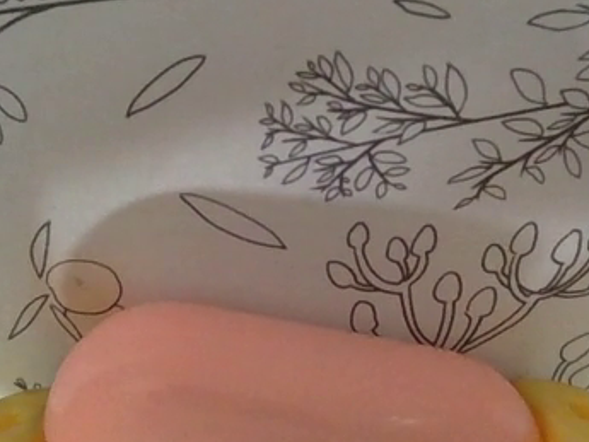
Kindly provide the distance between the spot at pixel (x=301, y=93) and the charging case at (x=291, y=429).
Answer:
37 millimetres
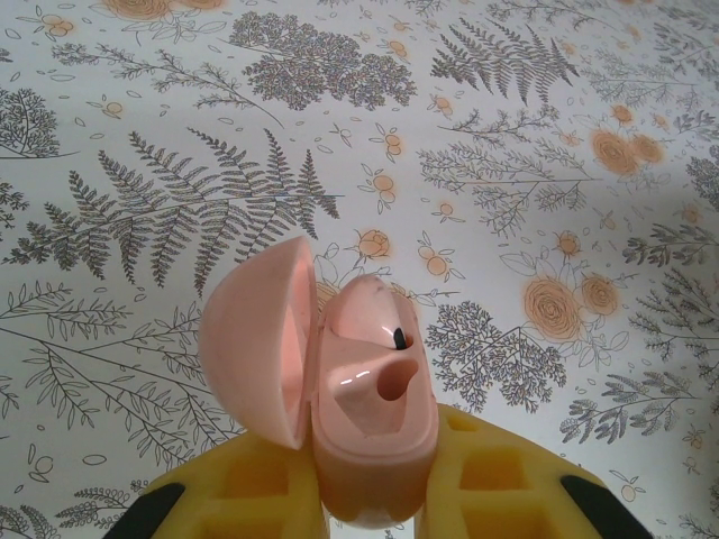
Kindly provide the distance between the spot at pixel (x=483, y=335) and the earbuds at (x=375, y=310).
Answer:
176 millimetres
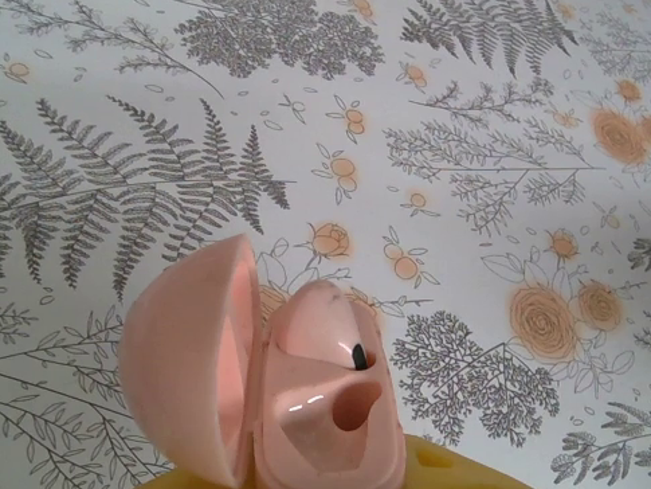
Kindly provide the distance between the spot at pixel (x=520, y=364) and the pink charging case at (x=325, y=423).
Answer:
199 millimetres
